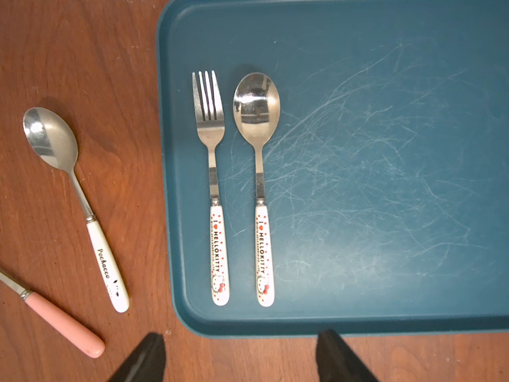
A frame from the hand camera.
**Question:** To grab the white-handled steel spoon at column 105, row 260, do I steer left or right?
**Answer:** left

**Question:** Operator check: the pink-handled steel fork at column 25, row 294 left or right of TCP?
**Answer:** left

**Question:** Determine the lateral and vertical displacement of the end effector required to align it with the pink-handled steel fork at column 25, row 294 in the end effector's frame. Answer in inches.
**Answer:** left 7.6 in, then down 3.7 in

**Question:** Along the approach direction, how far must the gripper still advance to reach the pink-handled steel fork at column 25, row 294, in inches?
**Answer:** approximately 4.0 in

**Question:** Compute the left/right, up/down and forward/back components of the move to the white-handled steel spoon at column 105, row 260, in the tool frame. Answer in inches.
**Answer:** left 4.7 in, then down 2.5 in, then forward 4.2 in

